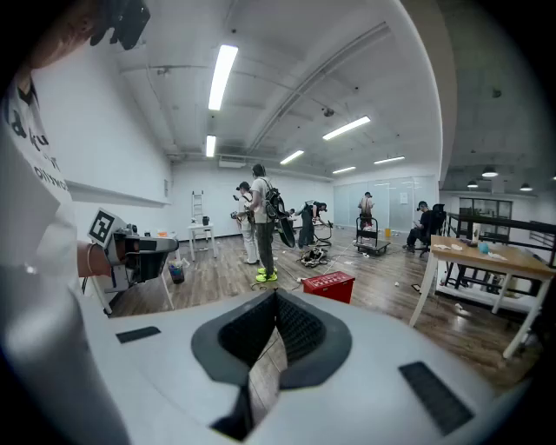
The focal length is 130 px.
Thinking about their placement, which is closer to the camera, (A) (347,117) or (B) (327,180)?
(A) (347,117)

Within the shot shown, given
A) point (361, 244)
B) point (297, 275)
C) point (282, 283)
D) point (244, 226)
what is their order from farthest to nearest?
point (361, 244), point (244, 226), point (297, 275), point (282, 283)

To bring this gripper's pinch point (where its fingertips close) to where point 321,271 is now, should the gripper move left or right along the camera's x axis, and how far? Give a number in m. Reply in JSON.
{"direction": "right", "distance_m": 0.768}

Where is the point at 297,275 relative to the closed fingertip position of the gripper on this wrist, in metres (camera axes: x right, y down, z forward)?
(0.343, 0.724, 1.936)

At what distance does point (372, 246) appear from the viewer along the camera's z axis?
2509 mm

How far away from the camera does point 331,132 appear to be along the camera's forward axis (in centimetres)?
254.0

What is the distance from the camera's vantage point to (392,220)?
4.59m

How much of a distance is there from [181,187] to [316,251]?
201.13 inches

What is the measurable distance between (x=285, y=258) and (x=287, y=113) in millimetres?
3726

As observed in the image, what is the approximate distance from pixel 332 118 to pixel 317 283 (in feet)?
14.21

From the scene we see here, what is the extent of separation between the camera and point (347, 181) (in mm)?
6187

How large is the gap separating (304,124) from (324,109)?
0.81m

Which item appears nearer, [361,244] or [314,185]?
[361,244]

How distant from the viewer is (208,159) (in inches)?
176.98

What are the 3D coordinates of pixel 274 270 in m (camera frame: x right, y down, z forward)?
(-0.029, 0.723, 2.115)

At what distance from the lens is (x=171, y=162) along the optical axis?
3806mm

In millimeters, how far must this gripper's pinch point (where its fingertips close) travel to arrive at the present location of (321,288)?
842

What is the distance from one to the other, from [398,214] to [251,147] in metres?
6.38

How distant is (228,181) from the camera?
16.444ft

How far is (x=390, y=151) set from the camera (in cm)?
428.6

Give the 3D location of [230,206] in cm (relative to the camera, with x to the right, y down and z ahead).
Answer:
(-186.5, -83.5, 513.3)

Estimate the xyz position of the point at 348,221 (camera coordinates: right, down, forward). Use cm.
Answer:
(379.2, -30.7, 641.7)

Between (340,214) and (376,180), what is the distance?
2.50 meters

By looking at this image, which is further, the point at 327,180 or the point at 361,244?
the point at 327,180

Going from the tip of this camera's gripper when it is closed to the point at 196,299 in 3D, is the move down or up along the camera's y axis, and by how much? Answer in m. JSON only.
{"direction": "down", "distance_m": 0.872}

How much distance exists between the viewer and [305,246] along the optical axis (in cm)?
361.8

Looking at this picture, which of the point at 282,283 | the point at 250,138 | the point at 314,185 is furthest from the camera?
the point at 314,185
